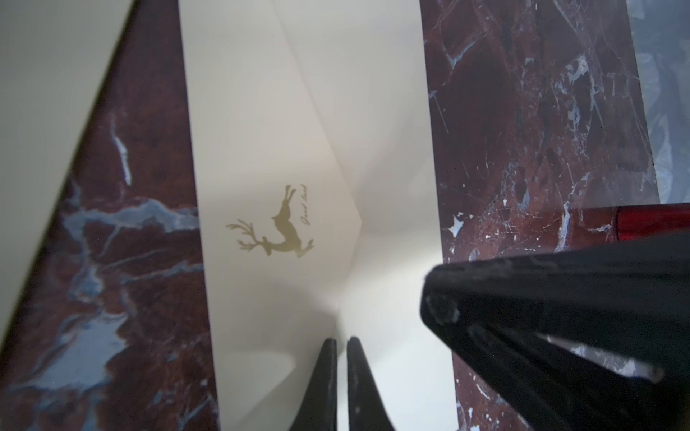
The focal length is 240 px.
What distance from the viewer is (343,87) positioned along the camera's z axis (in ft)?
0.352

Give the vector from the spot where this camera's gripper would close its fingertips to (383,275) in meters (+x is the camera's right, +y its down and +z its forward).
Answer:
(0.018, -0.024, 0.017)

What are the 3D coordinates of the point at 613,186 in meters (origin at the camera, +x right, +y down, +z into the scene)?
(0.288, -0.028, 0.258)

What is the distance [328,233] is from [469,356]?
0.199 feet

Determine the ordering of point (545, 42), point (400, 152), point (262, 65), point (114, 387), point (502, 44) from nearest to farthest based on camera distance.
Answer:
point (114, 387), point (262, 65), point (400, 152), point (502, 44), point (545, 42)

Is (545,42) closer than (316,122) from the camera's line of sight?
No

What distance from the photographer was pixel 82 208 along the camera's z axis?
0.068 m

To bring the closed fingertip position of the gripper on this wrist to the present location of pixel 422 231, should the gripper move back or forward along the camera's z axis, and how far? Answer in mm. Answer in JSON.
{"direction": "forward", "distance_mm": 31}

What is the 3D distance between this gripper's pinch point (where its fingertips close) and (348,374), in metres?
0.020

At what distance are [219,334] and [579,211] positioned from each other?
290mm

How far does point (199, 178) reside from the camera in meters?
0.081

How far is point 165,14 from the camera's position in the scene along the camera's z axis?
79 millimetres

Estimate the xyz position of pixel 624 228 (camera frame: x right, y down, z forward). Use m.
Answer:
(0.293, 0.014, 0.252)

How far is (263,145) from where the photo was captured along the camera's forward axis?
9.0cm

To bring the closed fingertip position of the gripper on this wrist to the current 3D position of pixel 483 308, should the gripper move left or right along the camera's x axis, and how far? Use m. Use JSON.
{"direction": "right", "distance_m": 0.035}

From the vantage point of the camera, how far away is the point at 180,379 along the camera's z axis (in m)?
0.076

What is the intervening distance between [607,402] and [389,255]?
76mm

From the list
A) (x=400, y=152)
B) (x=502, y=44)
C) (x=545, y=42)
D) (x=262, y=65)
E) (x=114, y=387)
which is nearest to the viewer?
(x=114, y=387)

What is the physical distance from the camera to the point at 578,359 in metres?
0.071

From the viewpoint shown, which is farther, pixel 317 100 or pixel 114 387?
pixel 317 100

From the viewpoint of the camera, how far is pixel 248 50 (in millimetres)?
90

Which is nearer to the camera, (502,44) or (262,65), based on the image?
(262,65)

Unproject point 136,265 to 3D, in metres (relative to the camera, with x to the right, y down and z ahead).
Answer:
(-0.062, 0.014, 0.073)

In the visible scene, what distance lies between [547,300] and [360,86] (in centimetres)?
10.1

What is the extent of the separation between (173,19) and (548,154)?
0.821 feet

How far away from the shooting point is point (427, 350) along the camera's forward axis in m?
0.124

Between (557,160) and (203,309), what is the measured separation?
0.266m
